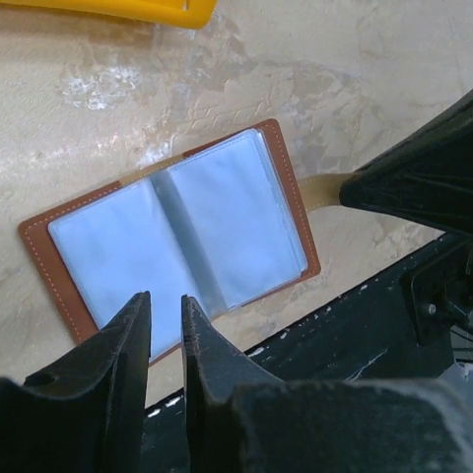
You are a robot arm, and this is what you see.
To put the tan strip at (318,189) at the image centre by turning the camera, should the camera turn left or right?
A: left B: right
B
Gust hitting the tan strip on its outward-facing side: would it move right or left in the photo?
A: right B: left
B
